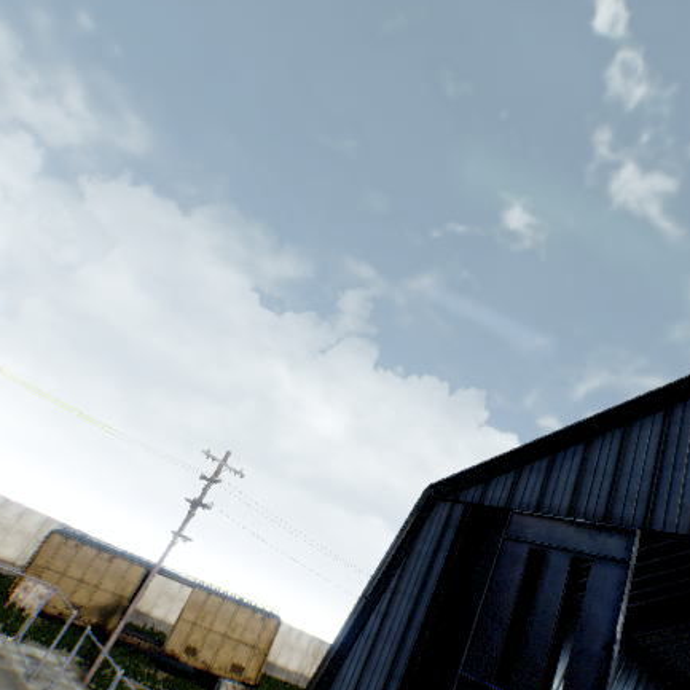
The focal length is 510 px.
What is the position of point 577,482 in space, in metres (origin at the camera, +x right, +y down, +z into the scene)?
(8.14, 4.84, 16.59)

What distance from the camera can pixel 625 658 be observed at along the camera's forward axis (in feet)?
97.1

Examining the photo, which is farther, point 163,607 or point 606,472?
point 163,607

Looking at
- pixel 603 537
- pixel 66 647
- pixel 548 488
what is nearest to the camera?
pixel 603 537

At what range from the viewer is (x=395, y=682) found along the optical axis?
1689 cm

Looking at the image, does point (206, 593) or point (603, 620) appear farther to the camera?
point (206, 593)

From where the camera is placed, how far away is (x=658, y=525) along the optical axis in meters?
13.8

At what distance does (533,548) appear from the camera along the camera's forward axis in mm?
16774

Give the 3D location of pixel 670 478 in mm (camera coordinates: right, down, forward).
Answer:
(10056, 4189, 14366)

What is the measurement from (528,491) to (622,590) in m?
4.92

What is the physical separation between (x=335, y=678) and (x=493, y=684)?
23.0 ft

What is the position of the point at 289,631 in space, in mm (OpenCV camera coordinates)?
(-4105, 22979, 40402)

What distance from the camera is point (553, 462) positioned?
1779 centimetres

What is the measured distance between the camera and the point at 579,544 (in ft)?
49.3

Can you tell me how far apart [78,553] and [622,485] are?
2638 cm

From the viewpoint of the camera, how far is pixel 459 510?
1961cm

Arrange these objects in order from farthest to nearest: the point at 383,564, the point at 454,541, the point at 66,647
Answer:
1. the point at 66,647
2. the point at 383,564
3. the point at 454,541

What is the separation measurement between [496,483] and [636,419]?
18.8ft

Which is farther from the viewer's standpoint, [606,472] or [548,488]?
[548,488]

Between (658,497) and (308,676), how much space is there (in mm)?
36830

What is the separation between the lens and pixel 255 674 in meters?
27.1

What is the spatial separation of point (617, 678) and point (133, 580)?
29.4 m

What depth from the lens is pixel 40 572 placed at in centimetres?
2708
